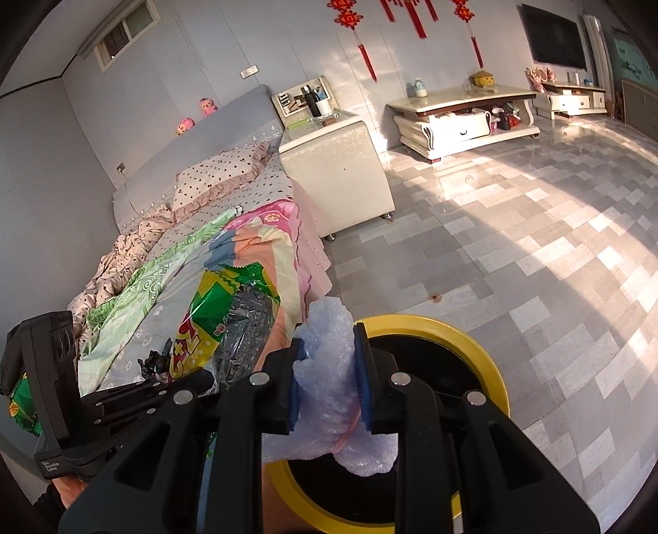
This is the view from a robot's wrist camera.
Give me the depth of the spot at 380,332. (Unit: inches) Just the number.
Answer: 12.3
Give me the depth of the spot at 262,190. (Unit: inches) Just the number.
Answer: 46.3
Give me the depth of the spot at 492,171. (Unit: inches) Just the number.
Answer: 54.8
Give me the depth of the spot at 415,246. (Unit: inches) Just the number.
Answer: 46.4
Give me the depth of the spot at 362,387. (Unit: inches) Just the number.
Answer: 3.2
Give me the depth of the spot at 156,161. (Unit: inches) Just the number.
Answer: 71.2
